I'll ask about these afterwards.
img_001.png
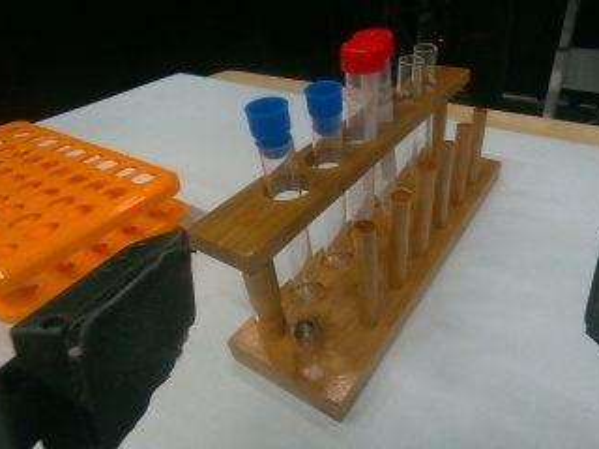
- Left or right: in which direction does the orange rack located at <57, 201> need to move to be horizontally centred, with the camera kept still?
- right
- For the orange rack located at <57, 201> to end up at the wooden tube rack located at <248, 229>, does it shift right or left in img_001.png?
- right
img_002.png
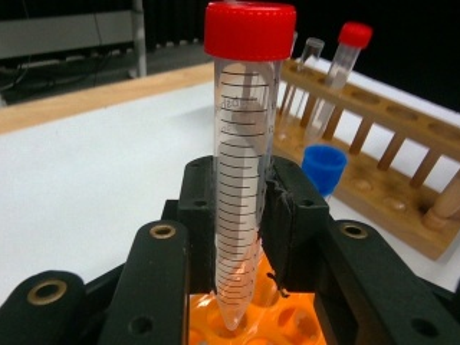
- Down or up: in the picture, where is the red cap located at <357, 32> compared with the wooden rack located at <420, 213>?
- up
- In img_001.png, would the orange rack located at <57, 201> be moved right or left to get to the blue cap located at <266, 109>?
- right
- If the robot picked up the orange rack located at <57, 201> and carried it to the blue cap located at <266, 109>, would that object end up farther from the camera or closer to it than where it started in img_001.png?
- closer
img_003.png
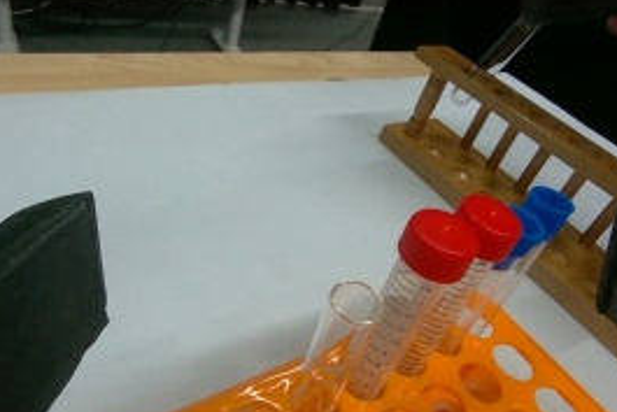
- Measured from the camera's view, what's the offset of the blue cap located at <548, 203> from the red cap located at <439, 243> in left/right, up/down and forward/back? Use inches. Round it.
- 2 in right, 0 in up and 2 in forward
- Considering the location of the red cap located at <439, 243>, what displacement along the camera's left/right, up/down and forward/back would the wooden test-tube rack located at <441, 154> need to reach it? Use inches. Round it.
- 3 in left, 2 in down and 11 in back
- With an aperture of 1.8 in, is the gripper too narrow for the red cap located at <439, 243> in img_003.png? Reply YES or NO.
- NO
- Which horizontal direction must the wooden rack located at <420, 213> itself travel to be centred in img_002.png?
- left
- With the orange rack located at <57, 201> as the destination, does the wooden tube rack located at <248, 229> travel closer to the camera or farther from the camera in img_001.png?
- farther
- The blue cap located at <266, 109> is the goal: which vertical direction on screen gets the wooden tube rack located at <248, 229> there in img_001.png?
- up
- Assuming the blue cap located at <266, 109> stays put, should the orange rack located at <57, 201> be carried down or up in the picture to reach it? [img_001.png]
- up
